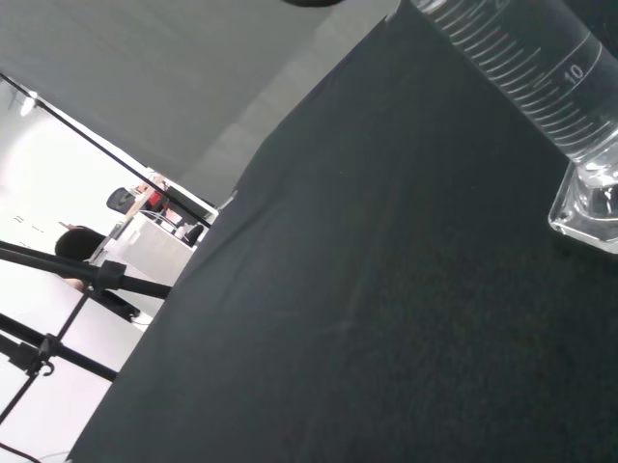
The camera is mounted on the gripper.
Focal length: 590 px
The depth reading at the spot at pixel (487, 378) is 17.7 centimetres.
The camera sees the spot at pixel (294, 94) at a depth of 202.9 centimetres.
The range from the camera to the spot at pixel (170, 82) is 209.1 centimetres.
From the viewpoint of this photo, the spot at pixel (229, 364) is 38.3 centimetres away.
